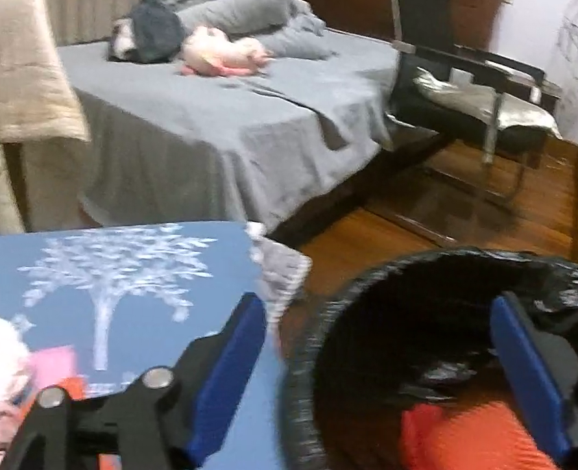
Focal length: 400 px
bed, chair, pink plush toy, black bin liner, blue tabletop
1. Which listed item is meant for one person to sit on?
Chair
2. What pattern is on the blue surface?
A white leafy tree
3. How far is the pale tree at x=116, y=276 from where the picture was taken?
35.7 cm.
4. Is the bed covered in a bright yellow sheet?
No, the bed's cover is grey.
